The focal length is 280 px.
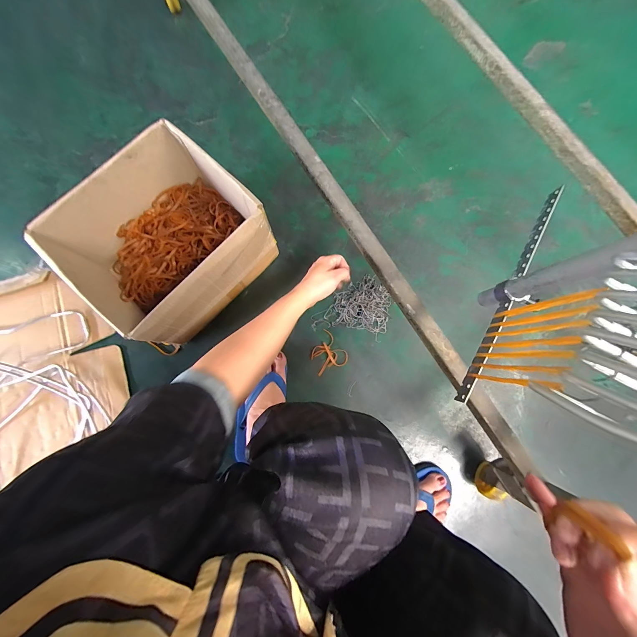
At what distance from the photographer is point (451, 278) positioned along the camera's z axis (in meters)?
0.677

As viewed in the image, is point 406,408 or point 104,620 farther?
point 406,408

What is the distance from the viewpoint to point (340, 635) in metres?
0.226

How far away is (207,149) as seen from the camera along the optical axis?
0.708 metres

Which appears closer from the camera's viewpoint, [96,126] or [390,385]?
[390,385]

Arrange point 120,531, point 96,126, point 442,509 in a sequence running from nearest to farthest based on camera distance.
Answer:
point 120,531 → point 442,509 → point 96,126

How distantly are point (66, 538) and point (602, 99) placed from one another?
1342 millimetres

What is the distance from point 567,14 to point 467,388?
137.1 centimetres

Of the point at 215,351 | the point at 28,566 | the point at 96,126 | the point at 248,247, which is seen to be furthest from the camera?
the point at 96,126

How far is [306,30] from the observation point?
0.813 metres

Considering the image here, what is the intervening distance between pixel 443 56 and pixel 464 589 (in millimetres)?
1135

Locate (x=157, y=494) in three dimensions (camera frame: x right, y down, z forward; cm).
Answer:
(-9.7, 10.6, 16.6)

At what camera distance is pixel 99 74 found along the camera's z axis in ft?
2.534

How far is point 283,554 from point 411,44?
1171 millimetres

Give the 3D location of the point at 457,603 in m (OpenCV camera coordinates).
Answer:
(0.110, 0.226, 0.219)

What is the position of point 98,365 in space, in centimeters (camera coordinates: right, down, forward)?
(-50.0, 10.8, 62.7)

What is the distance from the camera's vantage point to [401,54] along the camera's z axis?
796mm

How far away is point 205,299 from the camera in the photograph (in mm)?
508

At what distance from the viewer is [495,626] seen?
0.654 feet

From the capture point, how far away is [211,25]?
0.593 m

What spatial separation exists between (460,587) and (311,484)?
150mm

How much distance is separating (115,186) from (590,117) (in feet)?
3.954

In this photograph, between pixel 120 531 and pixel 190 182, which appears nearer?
pixel 120 531
